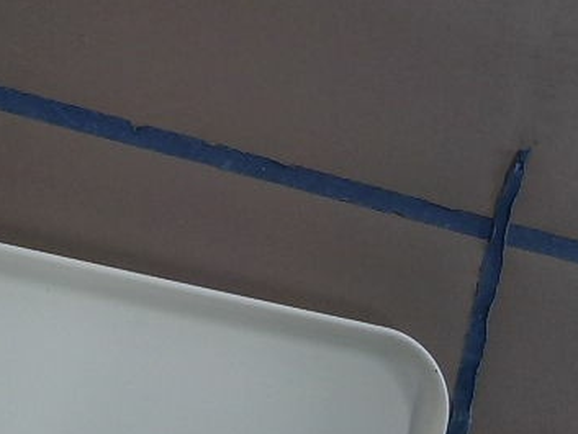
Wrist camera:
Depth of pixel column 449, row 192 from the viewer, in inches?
13.6

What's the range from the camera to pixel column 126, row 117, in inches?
12.3

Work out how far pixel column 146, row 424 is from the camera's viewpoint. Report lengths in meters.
0.302

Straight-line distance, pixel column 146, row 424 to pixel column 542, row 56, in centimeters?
23.9

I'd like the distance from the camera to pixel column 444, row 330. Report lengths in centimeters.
34.0

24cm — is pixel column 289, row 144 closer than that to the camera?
no

